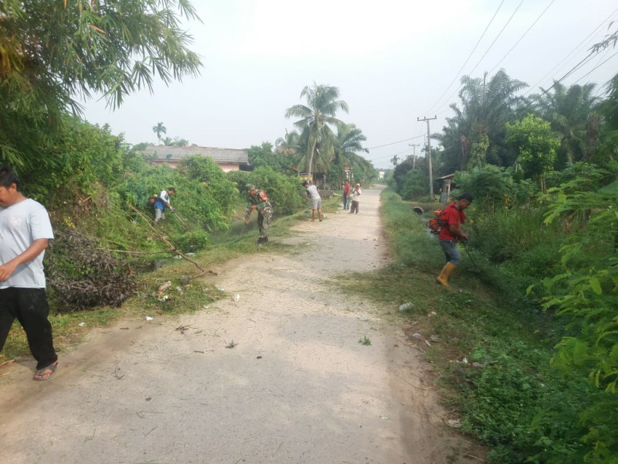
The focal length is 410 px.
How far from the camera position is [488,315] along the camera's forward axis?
5.34 meters

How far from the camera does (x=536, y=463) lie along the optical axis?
88.7 inches

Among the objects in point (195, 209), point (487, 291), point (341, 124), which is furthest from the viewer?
point (341, 124)

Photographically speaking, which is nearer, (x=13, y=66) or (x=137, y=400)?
(x=137, y=400)

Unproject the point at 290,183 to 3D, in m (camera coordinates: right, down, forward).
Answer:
(-1.13, -2.88, 24.25)

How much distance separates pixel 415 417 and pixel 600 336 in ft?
5.22

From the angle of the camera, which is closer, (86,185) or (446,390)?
(446,390)

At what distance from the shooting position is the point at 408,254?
29.6 feet

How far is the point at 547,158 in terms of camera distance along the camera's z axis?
2134 cm

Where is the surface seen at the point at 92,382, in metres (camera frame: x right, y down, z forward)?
(-1.73, 1.20, 3.25)

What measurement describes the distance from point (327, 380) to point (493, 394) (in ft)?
4.33

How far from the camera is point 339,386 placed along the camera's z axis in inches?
134

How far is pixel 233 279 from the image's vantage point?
662cm

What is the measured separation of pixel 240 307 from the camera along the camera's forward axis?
530cm

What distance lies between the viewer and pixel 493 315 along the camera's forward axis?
5.37 meters

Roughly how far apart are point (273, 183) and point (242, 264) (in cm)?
1538

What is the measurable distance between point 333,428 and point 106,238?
6139 millimetres

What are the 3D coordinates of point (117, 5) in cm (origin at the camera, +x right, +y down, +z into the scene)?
(-196, -232, 417)

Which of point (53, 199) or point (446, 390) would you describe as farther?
point (53, 199)

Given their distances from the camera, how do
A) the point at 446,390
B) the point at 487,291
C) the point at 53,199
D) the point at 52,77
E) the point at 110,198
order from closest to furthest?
1. the point at 446,390
2. the point at 52,77
3. the point at 53,199
4. the point at 487,291
5. the point at 110,198

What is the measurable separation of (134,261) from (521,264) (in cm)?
764

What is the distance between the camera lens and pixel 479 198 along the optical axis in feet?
38.5

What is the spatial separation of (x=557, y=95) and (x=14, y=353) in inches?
1459
